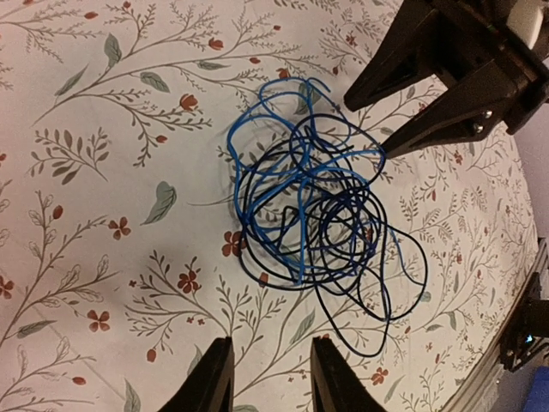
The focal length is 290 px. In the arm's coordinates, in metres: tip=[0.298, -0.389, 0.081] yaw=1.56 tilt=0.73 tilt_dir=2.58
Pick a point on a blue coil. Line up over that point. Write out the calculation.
Blue coil: pixel (327, 239)
Going straight down, the gripper lands at: (217, 309)
Error right in the picture ≈ 0.076 m
Error up in the picture ≈ 0.042 m
Picture right, in the arm's axes = (cos(yaw), sin(yaw)) = (cos(1.56), sin(1.56)) = (0.011, 1.000)
Picture up, in the arm's axes = (-sin(yaw), cos(yaw)) = (-1.000, 0.011)
Move = error right × picture right + error up × picture up = 0.076 × (0.011, 1.000) + 0.042 × (-1.000, 0.011) = (-0.041, 0.076) m
Goal = tip + move = (0.298, -0.389) + (-0.041, 0.076) = (0.257, -0.313) m
Length of the move = √((-0.041)² + 0.076²) = 0.086 m
Lined up before the move (within 0.02 m)? 0.086 ≥ 0.02, so no
